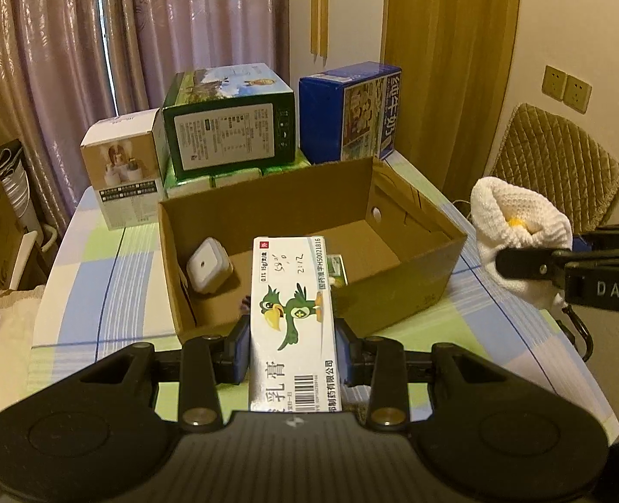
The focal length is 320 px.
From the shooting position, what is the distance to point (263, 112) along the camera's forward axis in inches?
17.92

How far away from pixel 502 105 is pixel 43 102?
6.195 feet

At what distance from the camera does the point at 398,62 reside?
0.681 meters

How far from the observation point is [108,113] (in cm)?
115.2

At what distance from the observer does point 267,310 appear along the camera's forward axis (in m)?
0.145

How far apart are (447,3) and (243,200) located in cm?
74.3

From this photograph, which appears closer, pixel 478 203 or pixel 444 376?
pixel 444 376

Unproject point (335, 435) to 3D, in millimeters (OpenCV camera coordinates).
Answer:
(6, 36, 56)

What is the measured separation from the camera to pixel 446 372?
0.078 m

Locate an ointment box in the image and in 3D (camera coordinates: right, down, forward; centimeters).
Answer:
(291,317), at (-0.8, 3.0, 14.4)

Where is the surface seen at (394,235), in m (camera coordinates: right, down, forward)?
(0.137, -0.025, 0.506)

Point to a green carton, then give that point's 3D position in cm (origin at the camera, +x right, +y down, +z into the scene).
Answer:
(230, 123), at (-11.9, -19.5, 45.2)

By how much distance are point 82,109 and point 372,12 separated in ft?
4.303

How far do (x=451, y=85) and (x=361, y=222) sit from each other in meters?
0.559

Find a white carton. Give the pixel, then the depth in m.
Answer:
(126,166), 0.466 m

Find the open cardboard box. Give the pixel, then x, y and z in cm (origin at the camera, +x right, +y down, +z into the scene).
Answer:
[398,291], at (10.1, 4.6, 35.4)

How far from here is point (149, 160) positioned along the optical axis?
0.476m

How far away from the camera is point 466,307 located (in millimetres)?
441

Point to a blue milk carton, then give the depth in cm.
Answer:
(351, 110), 53.0 cm

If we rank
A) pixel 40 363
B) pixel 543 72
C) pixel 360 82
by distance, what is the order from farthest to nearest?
pixel 543 72 → pixel 360 82 → pixel 40 363

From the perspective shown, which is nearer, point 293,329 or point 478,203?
point 293,329

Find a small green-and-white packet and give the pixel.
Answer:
(338, 270)

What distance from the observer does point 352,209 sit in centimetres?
55.1
